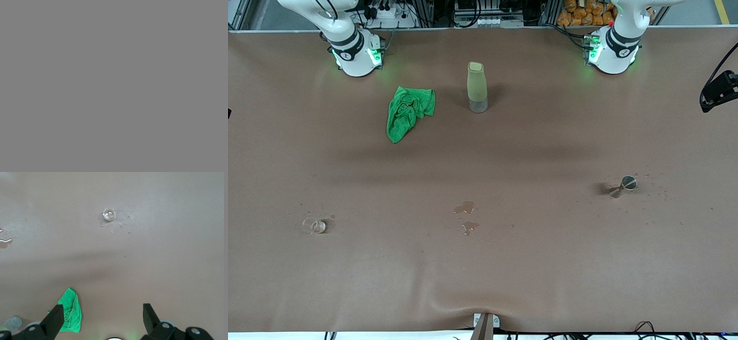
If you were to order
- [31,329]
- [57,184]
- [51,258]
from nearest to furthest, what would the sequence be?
[31,329] → [57,184] → [51,258]

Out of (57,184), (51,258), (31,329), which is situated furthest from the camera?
(51,258)

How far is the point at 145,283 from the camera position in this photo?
664mm

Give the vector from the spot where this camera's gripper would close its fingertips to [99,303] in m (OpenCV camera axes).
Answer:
(-0.058, 0.181, 0.525)

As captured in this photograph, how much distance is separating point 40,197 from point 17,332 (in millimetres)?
715

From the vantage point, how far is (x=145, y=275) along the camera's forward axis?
2.151ft

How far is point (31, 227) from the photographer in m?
0.626

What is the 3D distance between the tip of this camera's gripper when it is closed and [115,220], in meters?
0.503

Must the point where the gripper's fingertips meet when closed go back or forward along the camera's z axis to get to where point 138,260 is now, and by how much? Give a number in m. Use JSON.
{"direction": "forward", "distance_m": 0.480}

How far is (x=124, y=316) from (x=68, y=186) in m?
0.683

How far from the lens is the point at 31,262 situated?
656 mm

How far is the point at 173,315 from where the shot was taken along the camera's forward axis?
692 millimetres

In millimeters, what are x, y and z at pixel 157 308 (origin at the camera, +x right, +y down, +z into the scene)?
(229, 264, 687)

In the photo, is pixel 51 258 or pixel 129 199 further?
pixel 51 258

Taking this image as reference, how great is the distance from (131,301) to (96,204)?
495 millimetres

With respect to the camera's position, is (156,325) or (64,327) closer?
(156,325)

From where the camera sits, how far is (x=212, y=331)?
0.702 m

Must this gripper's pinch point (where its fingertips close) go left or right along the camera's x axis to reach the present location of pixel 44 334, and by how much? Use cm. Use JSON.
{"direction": "left", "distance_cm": 4.0}

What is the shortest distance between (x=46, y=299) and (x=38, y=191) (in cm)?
51.6

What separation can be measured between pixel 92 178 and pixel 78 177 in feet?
0.216

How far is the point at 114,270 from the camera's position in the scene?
656 millimetres

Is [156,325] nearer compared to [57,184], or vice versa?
[156,325]

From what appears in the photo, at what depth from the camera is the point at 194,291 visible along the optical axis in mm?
665

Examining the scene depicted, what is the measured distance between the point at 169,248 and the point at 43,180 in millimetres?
642

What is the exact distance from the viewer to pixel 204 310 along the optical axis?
682mm

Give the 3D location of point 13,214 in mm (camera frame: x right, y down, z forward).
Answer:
(-458, -192, 616)

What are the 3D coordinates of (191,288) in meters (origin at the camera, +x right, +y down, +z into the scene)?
(0.389, 0.159, 0.663)
